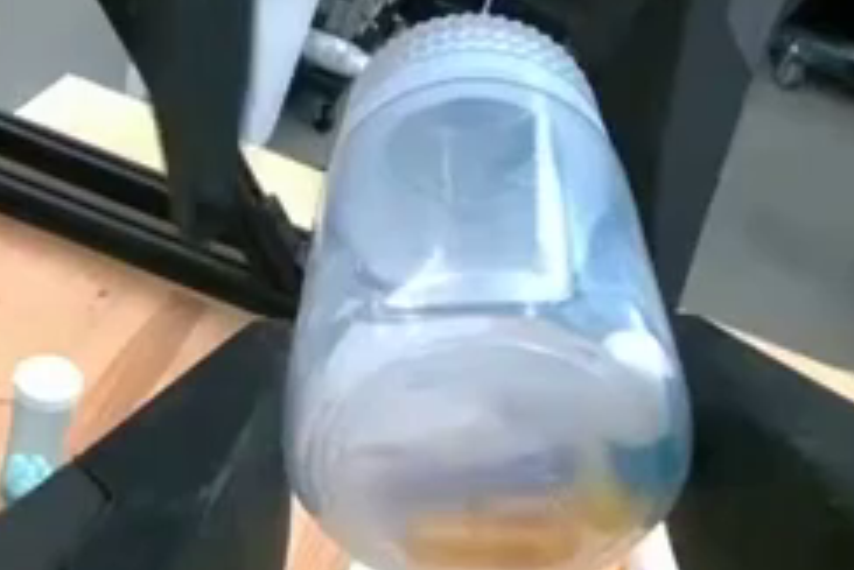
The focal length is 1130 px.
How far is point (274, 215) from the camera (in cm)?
61.1
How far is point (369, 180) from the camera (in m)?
0.101
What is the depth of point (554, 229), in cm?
8.6
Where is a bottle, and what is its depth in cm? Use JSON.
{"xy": [484, 382], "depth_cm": 8.0}
